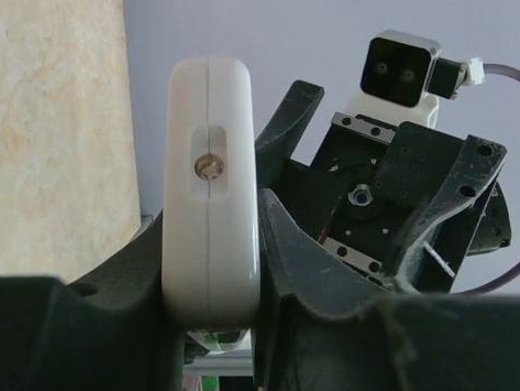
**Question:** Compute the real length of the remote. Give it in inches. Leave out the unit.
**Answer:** 2.1

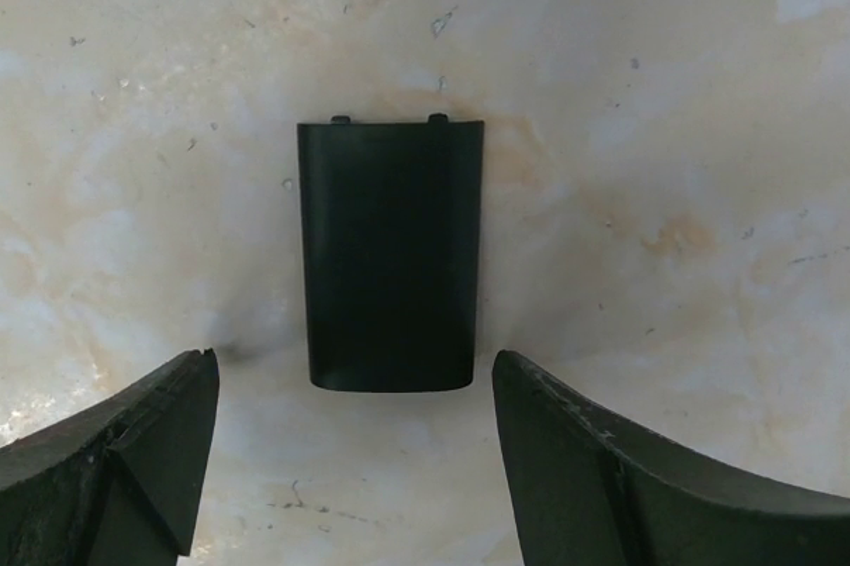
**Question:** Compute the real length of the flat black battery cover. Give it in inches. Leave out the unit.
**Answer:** 2.5

